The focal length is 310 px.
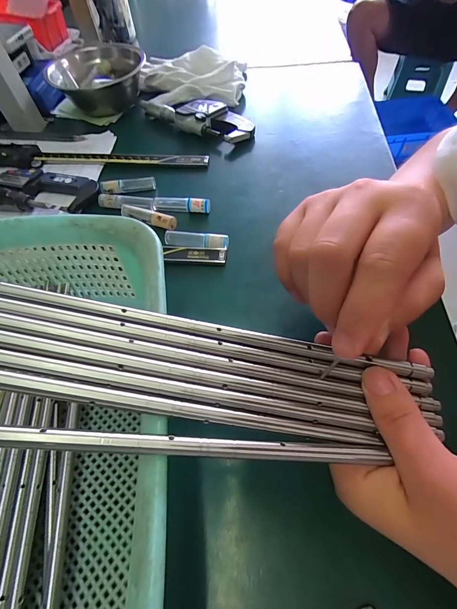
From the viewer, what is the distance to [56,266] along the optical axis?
0.228 m

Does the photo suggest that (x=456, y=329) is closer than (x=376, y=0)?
Yes

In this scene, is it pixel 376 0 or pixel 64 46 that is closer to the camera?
pixel 64 46

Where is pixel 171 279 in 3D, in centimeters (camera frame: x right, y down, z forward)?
(-5.1, -2.2, 27.2)

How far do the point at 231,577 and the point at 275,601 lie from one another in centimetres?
2.4

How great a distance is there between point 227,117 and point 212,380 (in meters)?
0.349

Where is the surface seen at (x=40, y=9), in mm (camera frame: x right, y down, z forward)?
(-305, -479, 495)

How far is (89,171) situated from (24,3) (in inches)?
15.50

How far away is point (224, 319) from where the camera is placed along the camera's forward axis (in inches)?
10.91

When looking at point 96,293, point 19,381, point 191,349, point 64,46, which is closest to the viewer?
point 19,381

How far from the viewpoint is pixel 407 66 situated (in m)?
1.477

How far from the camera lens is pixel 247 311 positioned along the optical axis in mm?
279

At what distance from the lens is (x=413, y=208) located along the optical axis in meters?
0.128

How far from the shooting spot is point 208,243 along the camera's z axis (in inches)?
10.89

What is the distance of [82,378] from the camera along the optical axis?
0.429 feet

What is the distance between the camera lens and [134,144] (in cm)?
42.7

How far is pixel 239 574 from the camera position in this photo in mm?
164

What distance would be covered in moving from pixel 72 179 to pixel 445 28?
5.116 ft

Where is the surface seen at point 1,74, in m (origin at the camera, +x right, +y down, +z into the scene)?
(-0.251, -0.254, 0.338)

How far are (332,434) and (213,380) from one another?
6.2 centimetres

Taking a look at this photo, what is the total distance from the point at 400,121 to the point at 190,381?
64.27 inches

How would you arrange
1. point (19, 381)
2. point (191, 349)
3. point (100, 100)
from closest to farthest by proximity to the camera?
point (19, 381) < point (191, 349) < point (100, 100)
